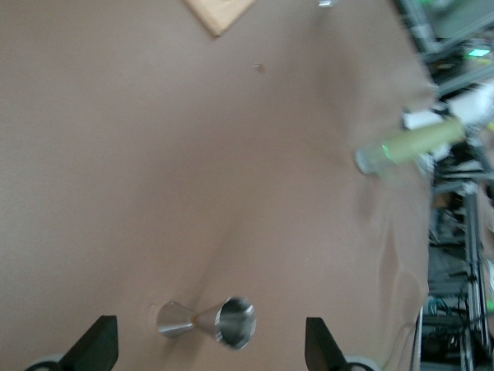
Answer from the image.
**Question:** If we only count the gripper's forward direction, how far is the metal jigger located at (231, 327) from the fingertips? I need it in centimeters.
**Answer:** 15.4

